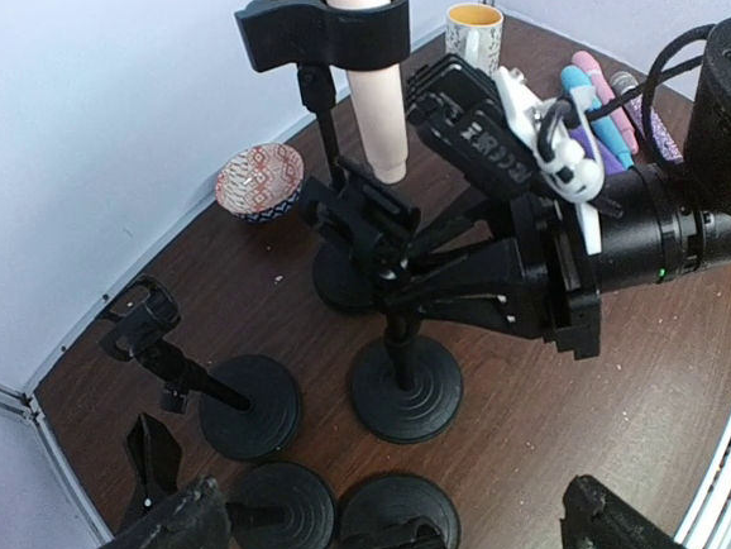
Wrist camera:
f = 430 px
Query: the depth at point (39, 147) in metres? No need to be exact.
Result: 0.37
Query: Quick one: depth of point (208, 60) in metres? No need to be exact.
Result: 0.48
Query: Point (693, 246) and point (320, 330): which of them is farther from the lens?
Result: point (320, 330)
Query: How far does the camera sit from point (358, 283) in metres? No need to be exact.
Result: 0.46
